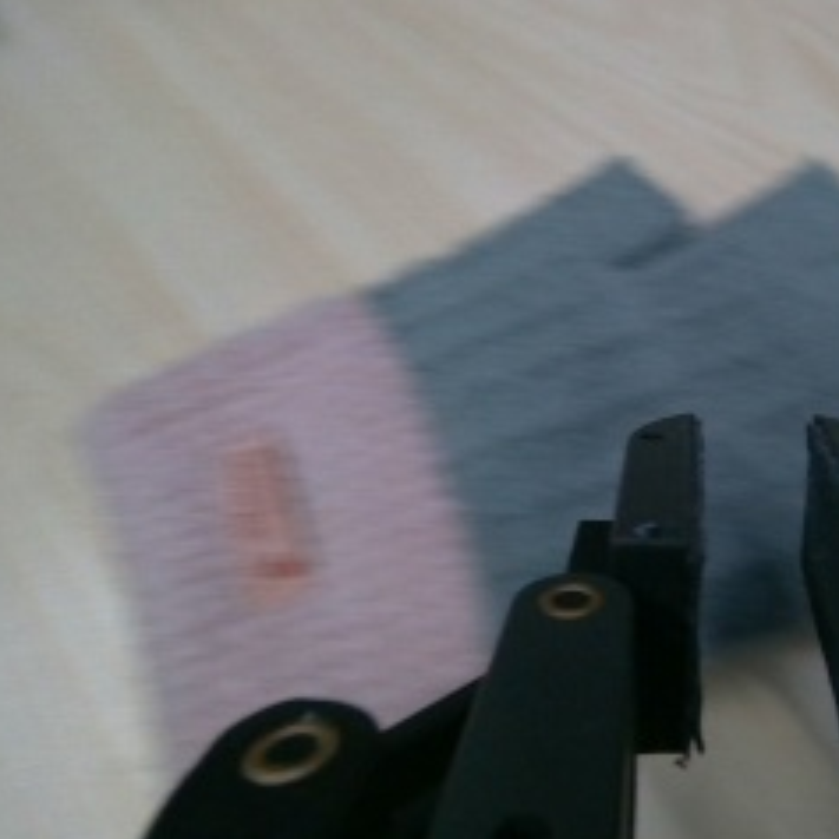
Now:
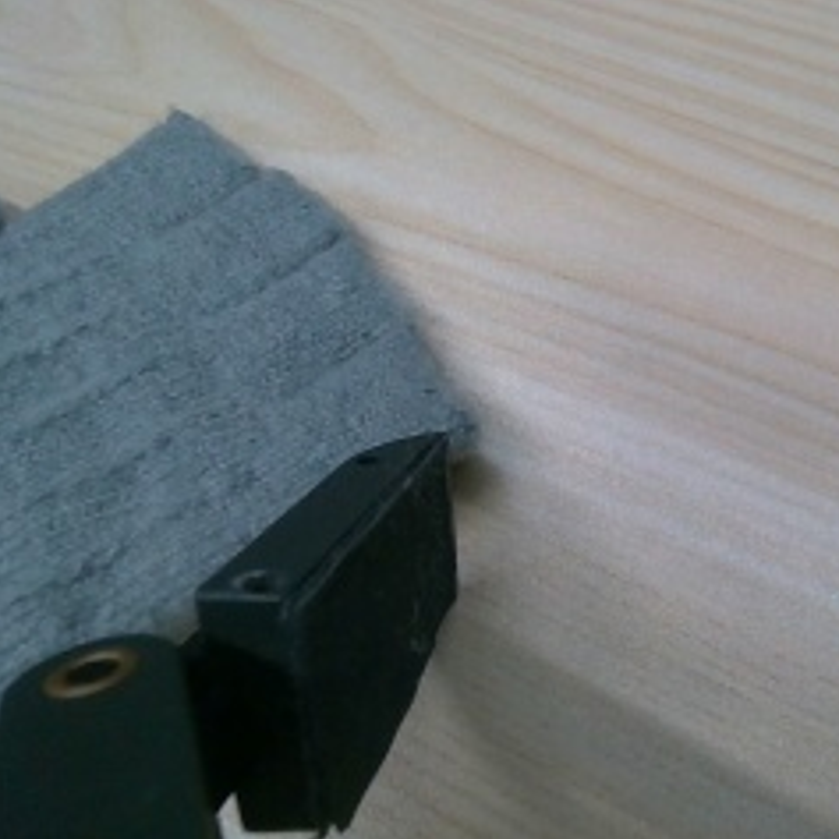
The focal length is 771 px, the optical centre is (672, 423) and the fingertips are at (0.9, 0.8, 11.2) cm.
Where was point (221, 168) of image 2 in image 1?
out of view
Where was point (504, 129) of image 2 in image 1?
out of view
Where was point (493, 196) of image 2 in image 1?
out of view
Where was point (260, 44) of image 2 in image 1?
out of view
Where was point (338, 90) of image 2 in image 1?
out of view
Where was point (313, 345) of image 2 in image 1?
out of view
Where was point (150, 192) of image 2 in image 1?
[801, 231]
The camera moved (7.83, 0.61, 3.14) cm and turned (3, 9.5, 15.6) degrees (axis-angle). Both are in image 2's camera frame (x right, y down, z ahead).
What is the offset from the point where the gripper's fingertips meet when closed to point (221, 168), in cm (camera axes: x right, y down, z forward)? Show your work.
Same point in image 1: out of view, so can't triangulate
Depth ≈ 13.9 cm
Right of the camera = (x − centre x) × depth / focal length = (221 − 672) × 13.9 / 771 = -8.1 cm
Down from the camera = (y − centre y) × depth / focal length = (168 − 423) × 13.9 / 771 = -4.6 cm
Offset = (right, down, depth) − fingertips = (-8.1, -4.6, 13.9) − (0.9, 0.8, 11.2) = (-9.0, -5.4, 2.7) cm
Would the fingertips close on that exact spot? no
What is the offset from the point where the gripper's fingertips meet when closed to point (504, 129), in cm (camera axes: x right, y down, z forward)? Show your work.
Same point in image 1: out of view, so can't triangulate
Depth ≈ 14.6 cm
Right of the camera = (x − centre x) × depth / focal length = (504 − 672) × 14.6 / 771 = -3.2 cm
Down from the camera = (y − centre y) × depth / focal length = (129 − 423) × 14.6 / 771 = -5.6 cm
Offset = (right, down, depth) − fingertips = (-3.2, -5.6, 14.6) − (0.9, 0.8, 11.2) = (-4.1, -6.4, 3.4) cm
Would the fingertips close on that exact spot? no
